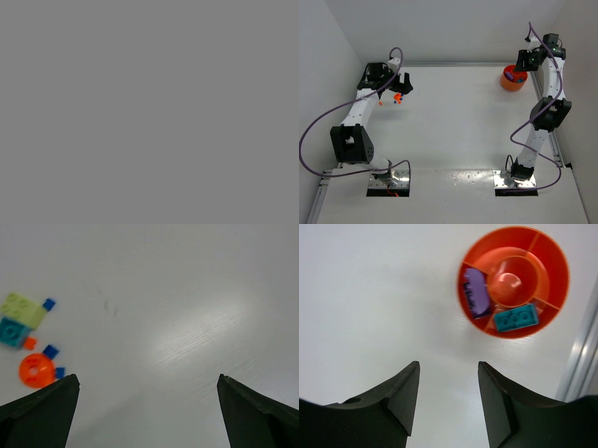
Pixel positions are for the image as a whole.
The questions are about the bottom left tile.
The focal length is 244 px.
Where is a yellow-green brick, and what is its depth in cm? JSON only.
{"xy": [22, 310], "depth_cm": 31.5}
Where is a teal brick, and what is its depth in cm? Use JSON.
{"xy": [11, 331], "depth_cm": 31.2}
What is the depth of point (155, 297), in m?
0.36
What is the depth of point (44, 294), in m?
0.34
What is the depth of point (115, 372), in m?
0.34
